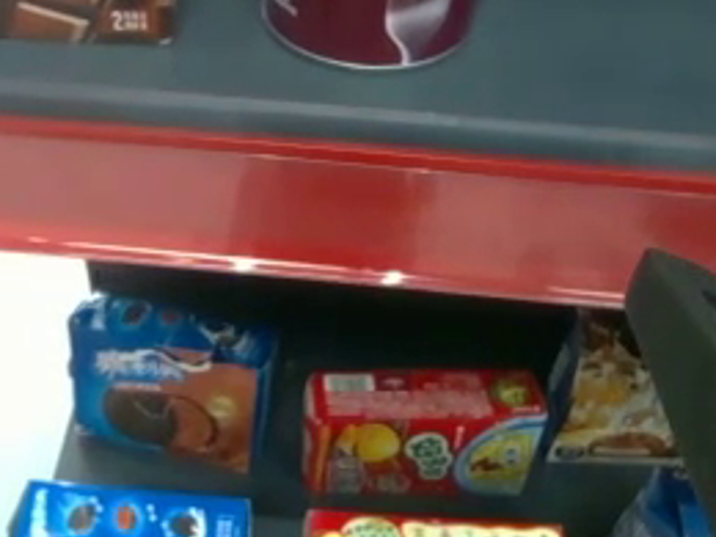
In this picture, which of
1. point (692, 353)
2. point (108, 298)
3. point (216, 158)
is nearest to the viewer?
point (692, 353)

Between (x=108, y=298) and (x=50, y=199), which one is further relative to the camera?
(x=108, y=298)

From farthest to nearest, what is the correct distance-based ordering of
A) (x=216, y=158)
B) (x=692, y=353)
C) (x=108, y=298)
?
(x=108, y=298) > (x=216, y=158) > (x=692, y=353)

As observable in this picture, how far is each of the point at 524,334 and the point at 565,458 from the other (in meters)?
0.09

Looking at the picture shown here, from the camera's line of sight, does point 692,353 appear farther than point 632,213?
No

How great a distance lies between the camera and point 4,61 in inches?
10.39

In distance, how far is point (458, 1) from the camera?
0.901 feet

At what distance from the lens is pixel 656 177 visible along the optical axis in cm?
26.3

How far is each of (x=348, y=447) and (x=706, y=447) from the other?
0.47 m

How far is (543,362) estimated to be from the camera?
650 millimetres

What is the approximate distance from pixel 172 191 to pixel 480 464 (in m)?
0.39

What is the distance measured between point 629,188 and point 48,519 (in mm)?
367

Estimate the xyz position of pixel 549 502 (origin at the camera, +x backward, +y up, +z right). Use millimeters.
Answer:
(-621, -157, 125)

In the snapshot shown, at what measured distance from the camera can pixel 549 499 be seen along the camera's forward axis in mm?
622

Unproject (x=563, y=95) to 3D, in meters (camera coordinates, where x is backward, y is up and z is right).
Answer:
(-0.279, 0.050, 0.058)

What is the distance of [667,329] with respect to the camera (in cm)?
12.6

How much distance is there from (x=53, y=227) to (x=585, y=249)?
0.507 feet

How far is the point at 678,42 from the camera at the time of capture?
303mm

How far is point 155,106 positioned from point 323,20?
5.5 cm

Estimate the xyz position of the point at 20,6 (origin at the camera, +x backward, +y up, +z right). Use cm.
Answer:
(-26.4, 8.0, -10.2)

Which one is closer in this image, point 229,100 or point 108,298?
point 229,100

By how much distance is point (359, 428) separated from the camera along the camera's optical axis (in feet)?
1.86

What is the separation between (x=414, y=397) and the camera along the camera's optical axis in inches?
22.59
